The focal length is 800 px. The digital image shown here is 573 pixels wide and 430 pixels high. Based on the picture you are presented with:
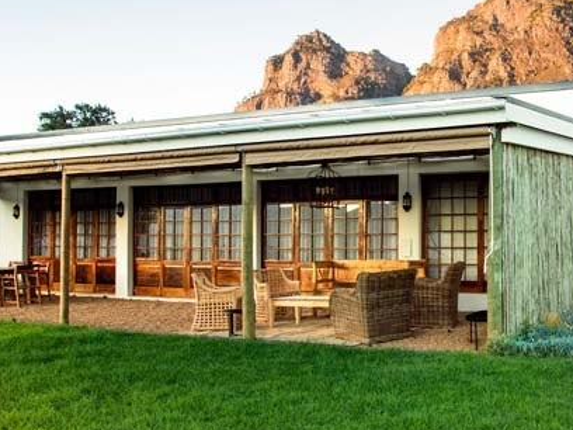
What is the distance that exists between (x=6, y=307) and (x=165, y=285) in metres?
2.52

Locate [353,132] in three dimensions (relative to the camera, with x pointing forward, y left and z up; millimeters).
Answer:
(9431, -812, 956)

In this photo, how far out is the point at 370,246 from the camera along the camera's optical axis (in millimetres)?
13481

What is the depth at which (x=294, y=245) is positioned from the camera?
14.5 metres

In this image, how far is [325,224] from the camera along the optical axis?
14.1 metres

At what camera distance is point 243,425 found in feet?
19.3

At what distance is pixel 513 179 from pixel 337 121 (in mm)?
2193

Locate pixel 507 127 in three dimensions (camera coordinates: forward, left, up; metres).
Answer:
(8.24, -2.34, 0.93)

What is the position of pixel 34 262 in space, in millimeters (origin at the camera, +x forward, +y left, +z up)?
(16430, 4315, -836)

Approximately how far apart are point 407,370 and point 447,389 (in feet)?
2.98

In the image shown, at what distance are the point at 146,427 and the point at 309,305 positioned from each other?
16.4 feet

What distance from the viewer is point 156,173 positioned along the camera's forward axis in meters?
14.0

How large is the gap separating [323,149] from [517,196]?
2.41 meters

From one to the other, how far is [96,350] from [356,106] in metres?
5.42

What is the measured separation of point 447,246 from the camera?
12438mm

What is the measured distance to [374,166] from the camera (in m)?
13.0

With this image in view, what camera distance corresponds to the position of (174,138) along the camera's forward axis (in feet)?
35.9

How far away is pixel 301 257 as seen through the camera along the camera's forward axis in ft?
47.3
